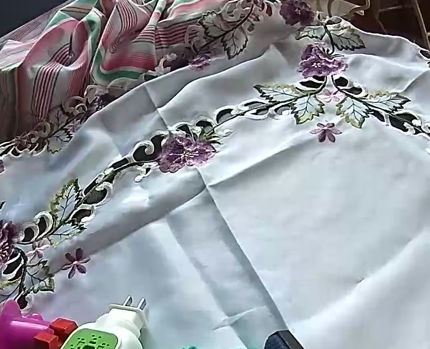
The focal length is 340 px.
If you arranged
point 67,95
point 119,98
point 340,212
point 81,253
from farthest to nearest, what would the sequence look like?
point 67,95 > point 119,98 > point 81,253 > point 340,212

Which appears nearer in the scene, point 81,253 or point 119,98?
point 81,253

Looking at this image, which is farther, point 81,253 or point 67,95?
point 67,95

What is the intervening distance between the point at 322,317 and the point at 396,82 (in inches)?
11.22

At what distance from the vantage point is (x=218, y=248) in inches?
10.03

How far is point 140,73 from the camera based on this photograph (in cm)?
43.3

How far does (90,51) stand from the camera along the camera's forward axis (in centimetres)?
47.6

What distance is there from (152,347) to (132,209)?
0.131 metres

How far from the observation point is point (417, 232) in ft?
0.734

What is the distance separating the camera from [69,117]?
447 mm

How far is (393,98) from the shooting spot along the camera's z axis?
331mm

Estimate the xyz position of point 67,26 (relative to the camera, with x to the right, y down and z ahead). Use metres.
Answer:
(-0.224, -0.257, 0.491)

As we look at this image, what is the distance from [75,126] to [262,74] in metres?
0.260

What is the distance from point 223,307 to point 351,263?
9.6 cm

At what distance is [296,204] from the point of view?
269mm

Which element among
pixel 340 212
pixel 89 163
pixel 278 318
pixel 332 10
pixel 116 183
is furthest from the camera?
pixel 332 10

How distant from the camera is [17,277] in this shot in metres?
0.277

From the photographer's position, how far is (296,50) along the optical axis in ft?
1.380

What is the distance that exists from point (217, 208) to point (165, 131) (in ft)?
0.410

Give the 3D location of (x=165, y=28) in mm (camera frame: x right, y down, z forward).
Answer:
(-58, -208, 448)

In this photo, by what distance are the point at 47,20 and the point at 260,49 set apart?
54.1 centimetres

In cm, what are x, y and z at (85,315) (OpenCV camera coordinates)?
(-10.0, 11.1, 23.6)

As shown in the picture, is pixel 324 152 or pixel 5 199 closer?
pixel 324 152
